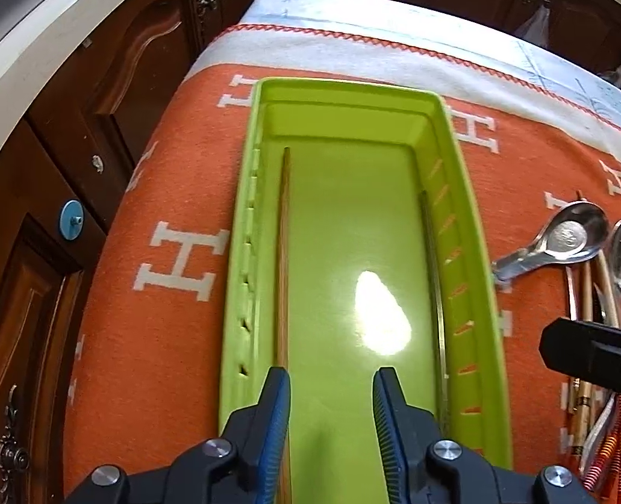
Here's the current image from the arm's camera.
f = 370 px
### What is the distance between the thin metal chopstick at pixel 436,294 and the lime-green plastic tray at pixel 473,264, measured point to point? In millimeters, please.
Somewhere around 34mm.

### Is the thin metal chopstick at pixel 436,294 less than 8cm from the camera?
No.

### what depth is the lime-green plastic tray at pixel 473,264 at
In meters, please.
About 0.168m from the camera.

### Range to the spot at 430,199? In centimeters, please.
Maybe 21.9cm.

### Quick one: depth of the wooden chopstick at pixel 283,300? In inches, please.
The camera is 7.6in from the wooden chopstick at pixel 283,300.

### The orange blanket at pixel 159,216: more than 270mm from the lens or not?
No.

